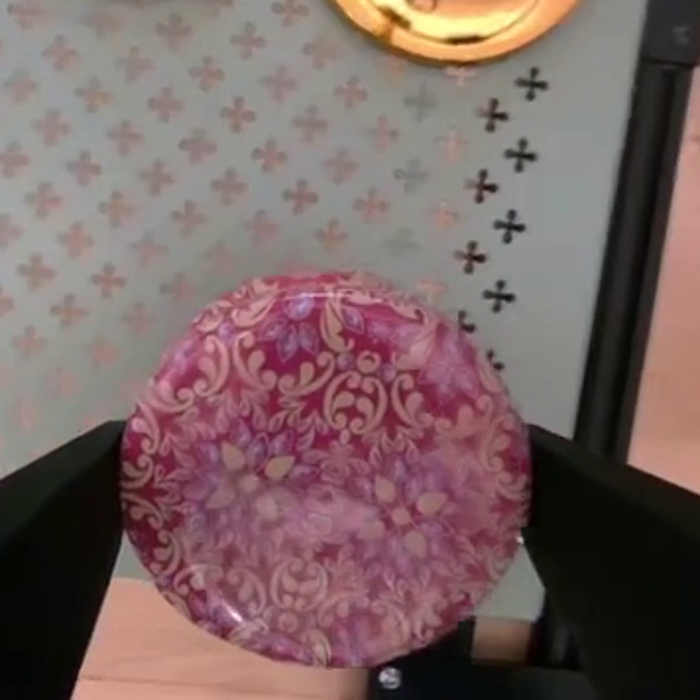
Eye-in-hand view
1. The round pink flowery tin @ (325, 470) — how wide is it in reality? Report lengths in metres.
0.057 meters
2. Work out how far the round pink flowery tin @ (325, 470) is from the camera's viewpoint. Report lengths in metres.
0.088 meters
